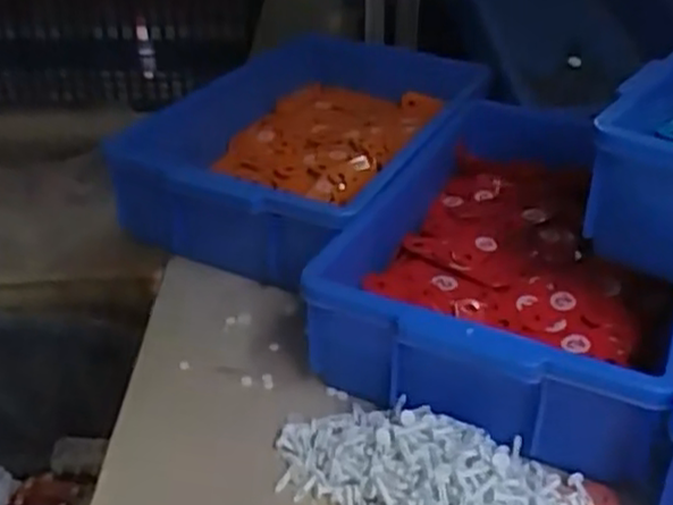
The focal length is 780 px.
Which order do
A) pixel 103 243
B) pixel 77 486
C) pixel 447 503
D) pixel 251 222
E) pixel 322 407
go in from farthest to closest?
pixel 103 243
pixel 77 486
pixel 251 222
pixel 322 407
pixel 447 503

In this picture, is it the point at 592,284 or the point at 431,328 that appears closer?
the point at 431,328

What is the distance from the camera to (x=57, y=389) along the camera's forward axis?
1092 millimetres

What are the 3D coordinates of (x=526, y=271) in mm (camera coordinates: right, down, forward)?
(146, 15, 595)

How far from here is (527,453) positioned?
0.496 meters

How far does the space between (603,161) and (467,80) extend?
0.345 metres

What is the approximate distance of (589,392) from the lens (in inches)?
17.21

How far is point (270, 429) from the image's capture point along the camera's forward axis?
521mm

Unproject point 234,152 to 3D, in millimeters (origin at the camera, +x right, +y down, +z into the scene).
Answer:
(-101, -99, 776)

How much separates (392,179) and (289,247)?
9.6 cm

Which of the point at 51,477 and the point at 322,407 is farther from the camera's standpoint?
the point at 51,477

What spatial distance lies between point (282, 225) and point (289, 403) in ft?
0.426

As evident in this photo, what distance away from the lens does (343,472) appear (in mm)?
485

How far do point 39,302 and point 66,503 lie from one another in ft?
0.975

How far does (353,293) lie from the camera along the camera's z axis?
495mm

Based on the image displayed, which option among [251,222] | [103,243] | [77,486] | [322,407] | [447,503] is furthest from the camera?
[103,243]

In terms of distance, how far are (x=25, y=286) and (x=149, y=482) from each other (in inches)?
31.28

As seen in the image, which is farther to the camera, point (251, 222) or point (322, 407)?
point (251, 222)

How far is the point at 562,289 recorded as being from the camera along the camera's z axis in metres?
0.575

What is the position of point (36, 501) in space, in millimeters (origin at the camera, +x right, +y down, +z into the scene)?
(-389, 323, 1045)

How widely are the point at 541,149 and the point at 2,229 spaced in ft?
3.087

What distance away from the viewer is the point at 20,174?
1471 mm

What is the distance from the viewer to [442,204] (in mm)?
680
